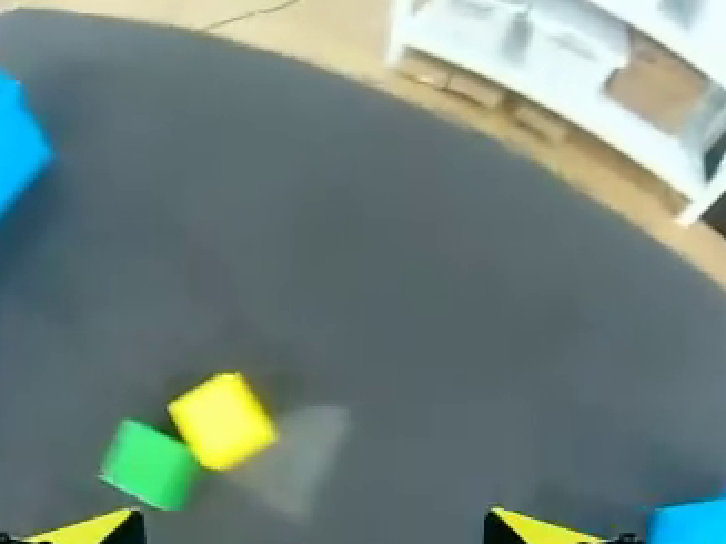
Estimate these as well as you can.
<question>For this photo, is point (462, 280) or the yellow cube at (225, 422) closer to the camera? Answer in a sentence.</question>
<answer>Of the yellow cube at (225, 422) and point (462, 280), the one nearer the lens is the yellow cube at (225, 422).</answer>
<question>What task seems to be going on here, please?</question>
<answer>Possibly picking up or arranging blocks.</answer>
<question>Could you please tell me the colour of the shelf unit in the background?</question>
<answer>The shelf unit is white.</answer>
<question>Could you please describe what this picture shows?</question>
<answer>A robot gripper's view looks over a dark, curved-edged surface with a few brightly coloured blocks on it, and a white shelf unit stands in the background.</answer>
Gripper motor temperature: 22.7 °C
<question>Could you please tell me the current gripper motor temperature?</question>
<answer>The gripper motor temperature is 22.7 °C.</answer>
